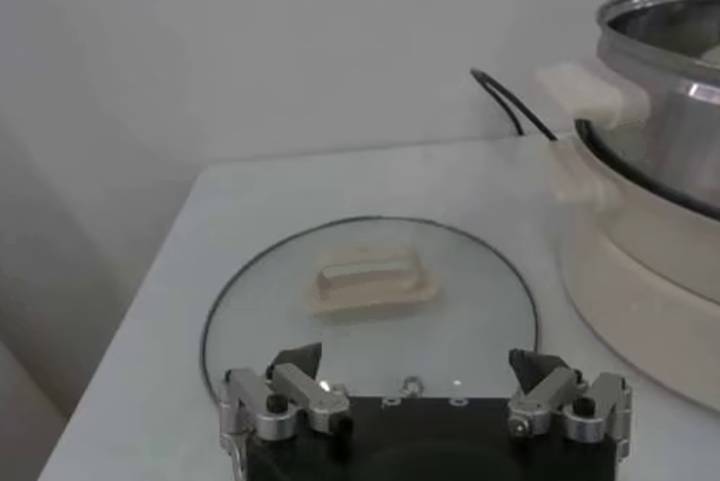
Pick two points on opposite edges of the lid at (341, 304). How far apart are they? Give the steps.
True span ≈ 27.5 cm
Endpoints: (217, 300), (535, 312)
Apparent span = √((535 - 217)² + (312 - 300)²) = 318 px
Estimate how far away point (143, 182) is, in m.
0.63
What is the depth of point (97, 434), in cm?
32.3
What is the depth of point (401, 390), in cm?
33.2
